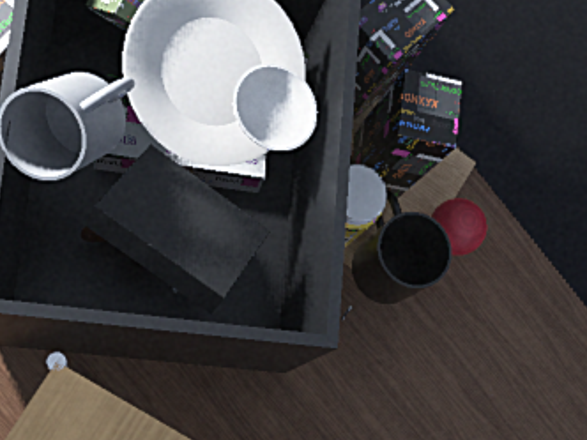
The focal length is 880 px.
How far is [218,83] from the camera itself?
859 mm

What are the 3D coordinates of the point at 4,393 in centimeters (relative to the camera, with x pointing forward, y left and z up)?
(89.5, 29.2, -17.5)

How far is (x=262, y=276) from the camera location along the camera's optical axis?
98.2 centimetres

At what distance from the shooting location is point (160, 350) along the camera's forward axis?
0.85 metres

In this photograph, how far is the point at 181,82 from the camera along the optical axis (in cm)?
84.5

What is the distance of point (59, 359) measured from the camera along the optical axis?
1.739 ft

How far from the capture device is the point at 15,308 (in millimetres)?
706

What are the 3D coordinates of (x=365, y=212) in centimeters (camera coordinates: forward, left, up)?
(90.0, -7.3, 0.7)

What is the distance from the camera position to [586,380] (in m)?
1.04

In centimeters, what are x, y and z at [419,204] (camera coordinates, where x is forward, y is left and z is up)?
(105.0, -15.1, 1.9)

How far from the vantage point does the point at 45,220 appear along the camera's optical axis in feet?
3.11

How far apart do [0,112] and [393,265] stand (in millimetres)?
474

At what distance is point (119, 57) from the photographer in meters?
1.01
